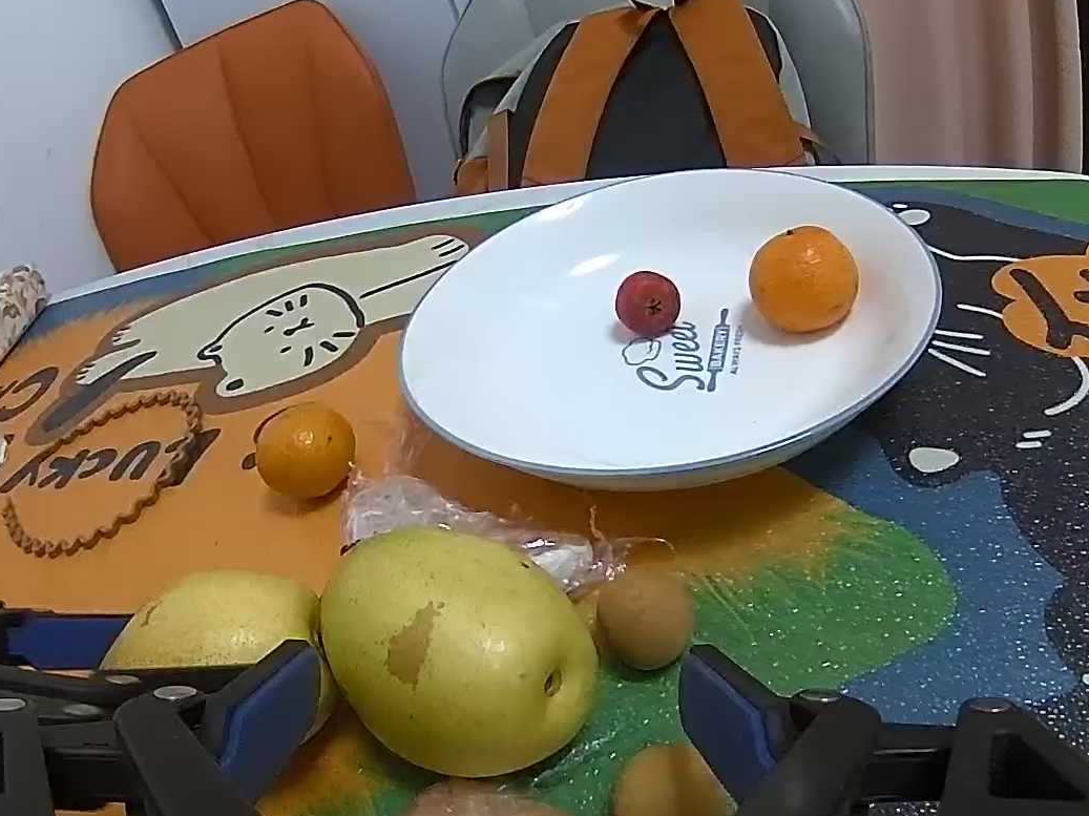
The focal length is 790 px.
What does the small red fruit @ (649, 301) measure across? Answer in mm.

My estimate is 26 mm.

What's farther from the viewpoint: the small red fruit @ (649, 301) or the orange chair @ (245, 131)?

That would be the orange chair.

